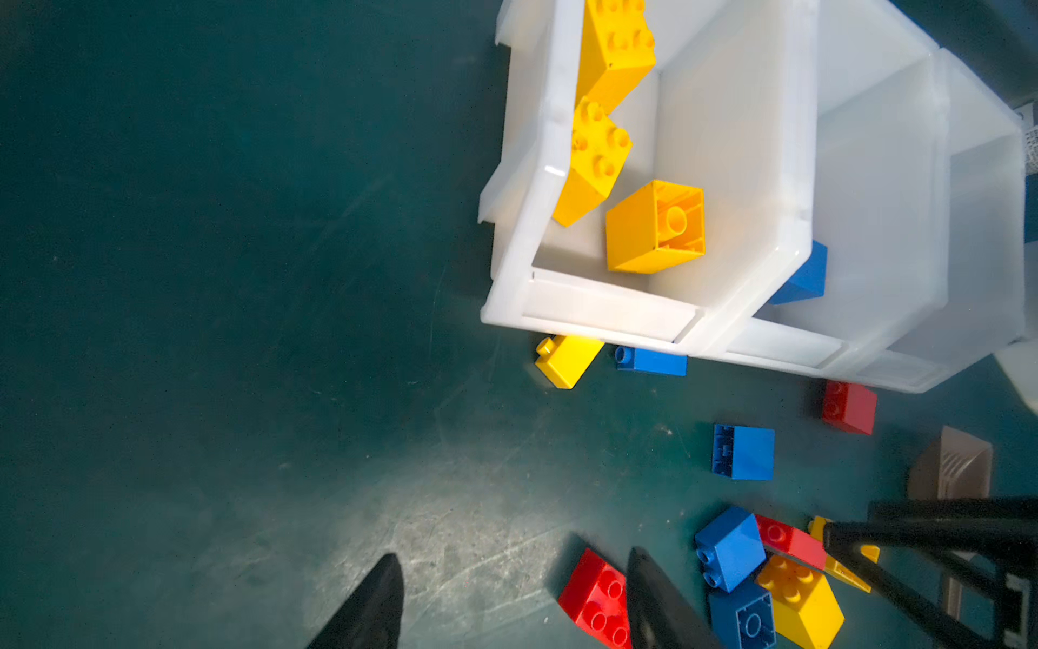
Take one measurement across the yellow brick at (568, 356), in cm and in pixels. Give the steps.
Actual span ≈ 2.6 cm
Opposite edges: (545, 339), (586, 369)
Apparent span = √((586 − 545)² + (369 − 339)²) = 51 px
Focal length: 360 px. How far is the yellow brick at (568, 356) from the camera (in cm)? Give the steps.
Depth = focal length × actual span ÷ apparent span = 360 × 2.6 ÷ 51 = 18.4 cm
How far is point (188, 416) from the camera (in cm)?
14.0
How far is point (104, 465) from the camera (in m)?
0.130
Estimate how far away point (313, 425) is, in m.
0.155
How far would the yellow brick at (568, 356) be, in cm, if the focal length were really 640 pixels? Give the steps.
Depth = focal length × actual span ÷ apparent span = 640 × 2.6 ÷ 51 = 32.6 cm
